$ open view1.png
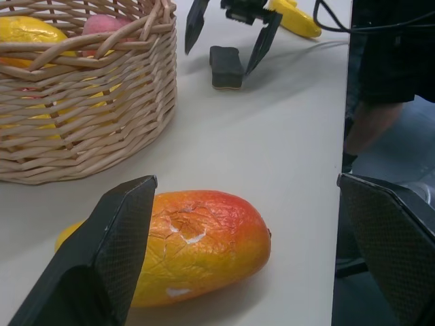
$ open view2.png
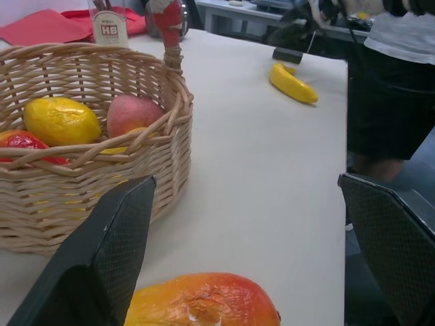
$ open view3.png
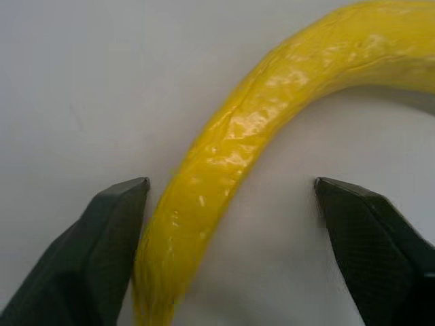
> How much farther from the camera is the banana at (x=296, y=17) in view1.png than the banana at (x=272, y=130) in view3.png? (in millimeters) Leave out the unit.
346
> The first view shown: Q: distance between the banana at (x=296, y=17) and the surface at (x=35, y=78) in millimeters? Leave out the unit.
405
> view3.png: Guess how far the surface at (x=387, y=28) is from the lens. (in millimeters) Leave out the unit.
74
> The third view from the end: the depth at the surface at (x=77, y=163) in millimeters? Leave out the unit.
198
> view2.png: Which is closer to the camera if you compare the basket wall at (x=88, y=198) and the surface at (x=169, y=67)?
basket wall at (x=88, y=198)
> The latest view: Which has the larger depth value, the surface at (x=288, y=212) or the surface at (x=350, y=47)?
surface at (x=288, y=212)
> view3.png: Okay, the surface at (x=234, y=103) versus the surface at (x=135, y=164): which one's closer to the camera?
surface at (x=234, y=103)
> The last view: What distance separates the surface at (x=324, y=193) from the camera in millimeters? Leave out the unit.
89
